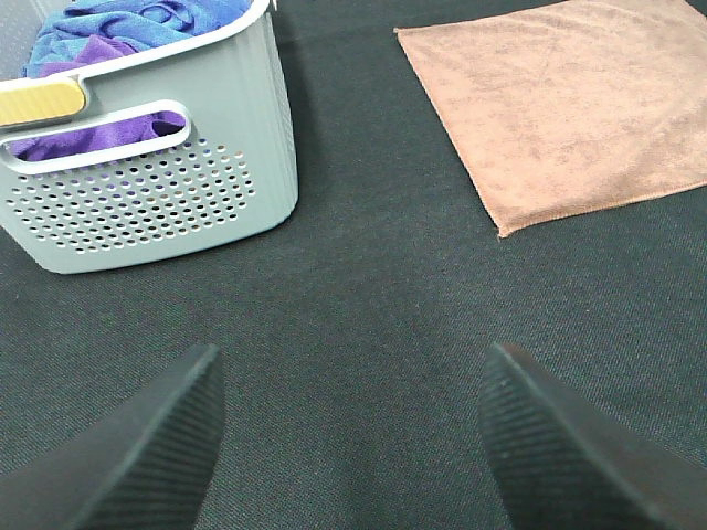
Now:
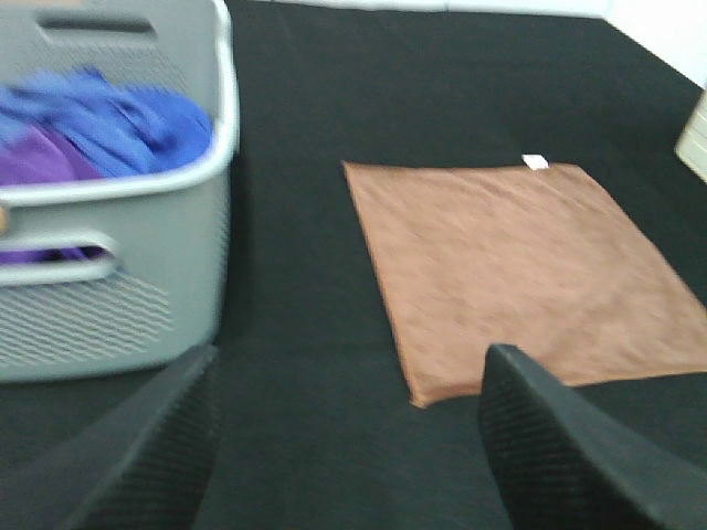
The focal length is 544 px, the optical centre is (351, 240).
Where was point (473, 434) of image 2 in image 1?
[561, 253]
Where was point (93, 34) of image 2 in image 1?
out of view
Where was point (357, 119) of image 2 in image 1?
out of view
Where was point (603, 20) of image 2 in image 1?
out of view
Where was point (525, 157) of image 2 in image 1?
out of view
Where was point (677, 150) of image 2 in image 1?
out of view
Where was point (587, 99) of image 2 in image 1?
out of view
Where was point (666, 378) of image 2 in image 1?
out of view
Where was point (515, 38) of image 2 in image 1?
out of view
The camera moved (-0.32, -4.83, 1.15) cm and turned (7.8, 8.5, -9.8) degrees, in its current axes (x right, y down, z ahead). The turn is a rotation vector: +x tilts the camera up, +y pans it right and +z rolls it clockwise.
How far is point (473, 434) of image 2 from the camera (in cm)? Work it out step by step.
Same point in image 1: (561, 253)
Lens distortion: small
Without the rotation = (561, 253) rotated by (-7.8, -8.5, 9.8) degrees = (464, 353)
Parallax in y = 353 - 434 = -81 px
Pixels from centre = 353 - 240 = 113 px
Depth = (focal length * move down - pixels from centre * move ahead) / parallax = (544 * (-4.83) - 113 * 1.15) / (-81) = (-2627.52 - 129.95) / (-81) = -2757.47 / (-81) = 34.0 cm
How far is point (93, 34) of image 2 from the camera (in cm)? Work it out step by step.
Same point in image 1: out of view, so can't triangulate
Estimated depth ≈ 43.1 cm
